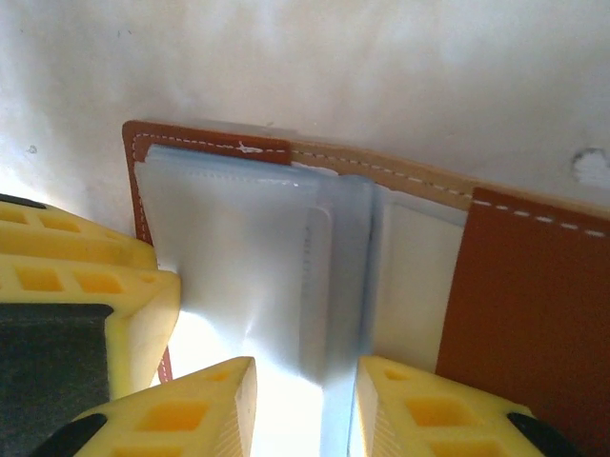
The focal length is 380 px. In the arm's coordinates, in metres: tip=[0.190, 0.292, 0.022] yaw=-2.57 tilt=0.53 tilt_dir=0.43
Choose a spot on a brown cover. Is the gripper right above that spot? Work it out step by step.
Brown cover: pixel (526, 330)
Going straight down, the gripper lands at: (317, 361)
Gap right in the picture ≈ 0.043 m
Gap up in the picture ≈ 0.026 m
Picture right, in the arm's axes = (cos(yaw), sin(yaw)) = (cos(-2.57), sin(-2.57)) = (-0.841, -0.541)
Picture up, in the arm's axes = (-sin(yaw), cos(yaw)) = (0.541, -0.841)
Move = gap right × picture right + gap up × picture up = 0.043 × (-0.841, -0.541) + 0.026 × (0.541, -0.841) = (-0.022, -0.045) m
Goal = tip + move = (0.190, 0.292) + (-0.022, -0.045) = (0.168, 0.247) m
Distance to move = √((-0.022)² + (-0.045)²) = 0.050 m
Lined up (within 0.02 m)? 0.050 ≥ 0.02, so no
